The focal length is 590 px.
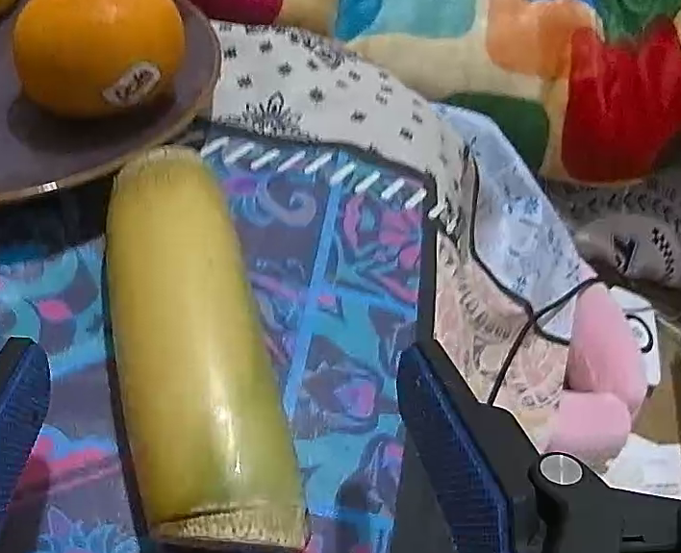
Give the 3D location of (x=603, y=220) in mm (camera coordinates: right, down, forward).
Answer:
(248, -44, 517)

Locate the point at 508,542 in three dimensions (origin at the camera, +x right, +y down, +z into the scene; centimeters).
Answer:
(2.4, 3.6, 7.3)

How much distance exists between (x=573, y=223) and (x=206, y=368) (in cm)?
46.6

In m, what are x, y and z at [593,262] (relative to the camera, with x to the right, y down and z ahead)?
(0.240, -0.007, 0.525)

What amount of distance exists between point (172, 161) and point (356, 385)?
8.2cm

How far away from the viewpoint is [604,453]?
1.214 ft

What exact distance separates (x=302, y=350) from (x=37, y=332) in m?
0.075

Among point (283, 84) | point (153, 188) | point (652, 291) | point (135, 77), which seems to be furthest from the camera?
point (652, 291)

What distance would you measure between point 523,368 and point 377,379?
0.250 m

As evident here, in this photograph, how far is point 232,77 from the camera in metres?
0.244

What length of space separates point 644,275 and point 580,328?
0.156 m

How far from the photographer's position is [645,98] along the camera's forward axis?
44.5cm

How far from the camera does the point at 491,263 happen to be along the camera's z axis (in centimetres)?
40.1

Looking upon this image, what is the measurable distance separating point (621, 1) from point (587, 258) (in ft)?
0.881

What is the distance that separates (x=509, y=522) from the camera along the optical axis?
2.94 inches

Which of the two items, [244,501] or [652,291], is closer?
[244,501]

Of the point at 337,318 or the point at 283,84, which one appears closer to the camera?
the point at 337,318

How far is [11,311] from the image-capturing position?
0.150m

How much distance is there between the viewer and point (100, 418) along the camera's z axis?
0.140 metres

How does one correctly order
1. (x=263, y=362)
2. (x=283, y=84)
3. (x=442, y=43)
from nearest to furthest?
(x=263, y=362) → (x=283, y=84) → (x=442, y=43)

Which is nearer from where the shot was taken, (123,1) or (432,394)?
(432,394)

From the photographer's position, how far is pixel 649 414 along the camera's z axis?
1.489 ft

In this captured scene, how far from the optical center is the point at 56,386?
0.142 metres
